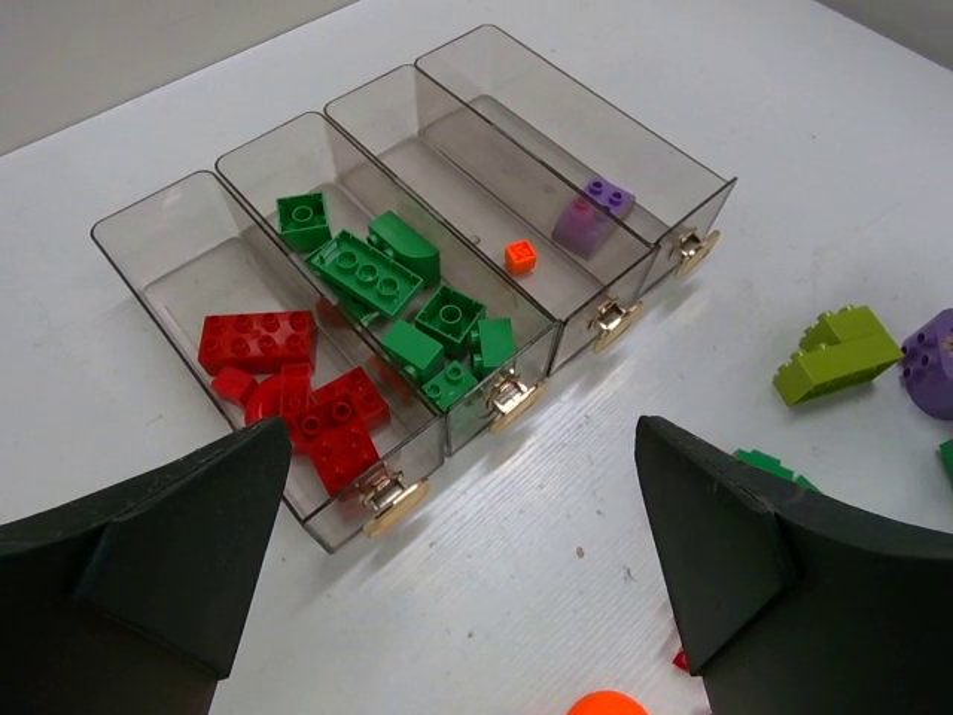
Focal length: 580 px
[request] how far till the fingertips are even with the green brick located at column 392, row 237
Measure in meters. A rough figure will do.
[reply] Around 0.21 m forward.
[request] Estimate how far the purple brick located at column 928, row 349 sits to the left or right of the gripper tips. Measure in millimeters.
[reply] It's 279 mm to the right.
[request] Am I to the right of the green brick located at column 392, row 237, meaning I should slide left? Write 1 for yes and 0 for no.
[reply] 1
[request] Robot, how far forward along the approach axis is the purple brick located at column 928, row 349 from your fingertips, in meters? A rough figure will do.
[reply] The purple brick located at column 928, row 349 is 0.15 m ahead.
